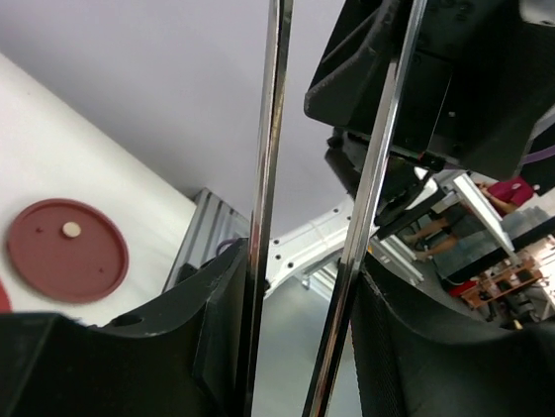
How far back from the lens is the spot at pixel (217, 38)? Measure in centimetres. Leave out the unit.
62.7

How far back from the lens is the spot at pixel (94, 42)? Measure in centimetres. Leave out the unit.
63.8

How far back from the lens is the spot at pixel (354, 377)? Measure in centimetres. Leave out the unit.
80.5

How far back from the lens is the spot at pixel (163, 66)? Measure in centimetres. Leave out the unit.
65.8

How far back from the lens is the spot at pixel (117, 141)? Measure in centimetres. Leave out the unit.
74.1

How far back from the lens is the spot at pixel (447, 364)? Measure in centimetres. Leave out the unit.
5.1

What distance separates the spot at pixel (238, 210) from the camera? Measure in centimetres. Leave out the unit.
84.6

